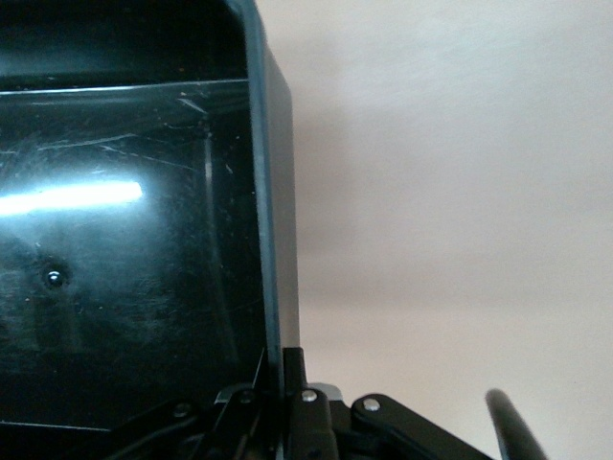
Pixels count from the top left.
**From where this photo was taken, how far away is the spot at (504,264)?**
38.0 cm

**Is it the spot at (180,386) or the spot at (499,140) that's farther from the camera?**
The spot at (499,140)

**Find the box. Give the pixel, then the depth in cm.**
(145,240), 22.3 cm

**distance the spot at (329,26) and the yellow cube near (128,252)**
Not in view

